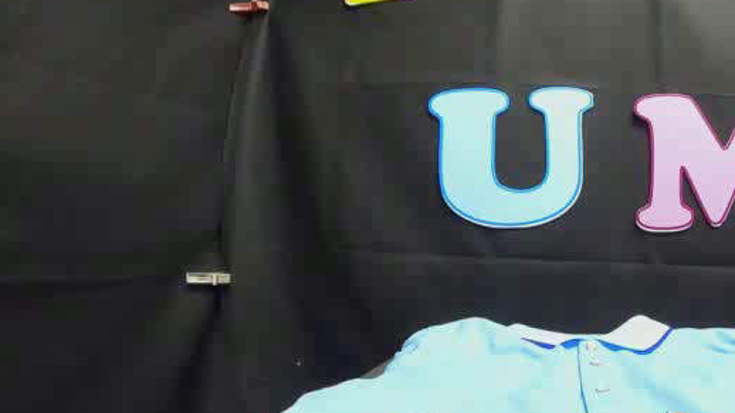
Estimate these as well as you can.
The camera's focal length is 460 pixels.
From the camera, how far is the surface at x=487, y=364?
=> approximately 34.0 centimeters
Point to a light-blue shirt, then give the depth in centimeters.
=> x=585, y=412, 23.8 centimeters
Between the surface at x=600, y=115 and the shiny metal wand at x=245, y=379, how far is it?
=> I can't tell, because I don't see any shiny metal wand.
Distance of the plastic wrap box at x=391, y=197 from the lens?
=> I can't answer that: there isn't a plastic wrap box in the photo.
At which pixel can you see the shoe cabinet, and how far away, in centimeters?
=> The camera can't see the shoe cabinet from here.
